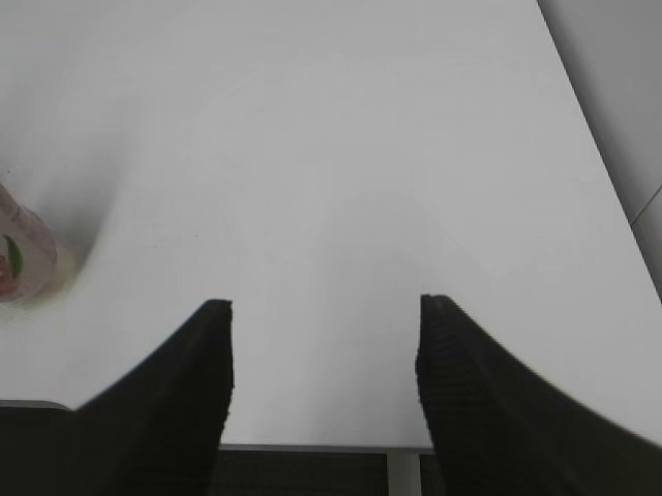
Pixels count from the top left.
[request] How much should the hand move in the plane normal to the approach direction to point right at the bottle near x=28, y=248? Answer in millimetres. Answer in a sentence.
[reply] The sideways and vertical offset from the gripper's axis to the bottle near x=28, y=248 is 183 mm left and 69 mm down.
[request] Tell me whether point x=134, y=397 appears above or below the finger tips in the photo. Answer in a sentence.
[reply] Point x=134, y=397 appears below the finger tips in the photo.
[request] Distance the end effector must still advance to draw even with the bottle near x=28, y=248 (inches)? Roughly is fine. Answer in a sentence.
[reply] The approach-axis offset between the TCP and the bottle near x=28, y=248 is 7 in.
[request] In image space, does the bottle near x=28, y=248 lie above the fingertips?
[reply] Yes.
